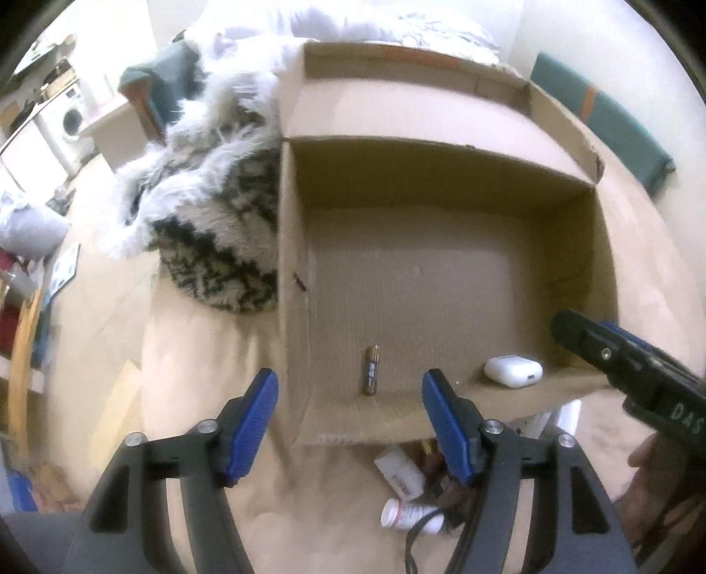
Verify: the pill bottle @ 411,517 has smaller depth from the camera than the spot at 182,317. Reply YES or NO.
YES

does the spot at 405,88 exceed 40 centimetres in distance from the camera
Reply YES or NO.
NO

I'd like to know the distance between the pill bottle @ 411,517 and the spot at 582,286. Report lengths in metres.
~0.266 metres

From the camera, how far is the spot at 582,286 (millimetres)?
~202 millimetres

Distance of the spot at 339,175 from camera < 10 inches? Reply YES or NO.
YES

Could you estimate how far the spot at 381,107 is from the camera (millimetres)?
~178 millimetres

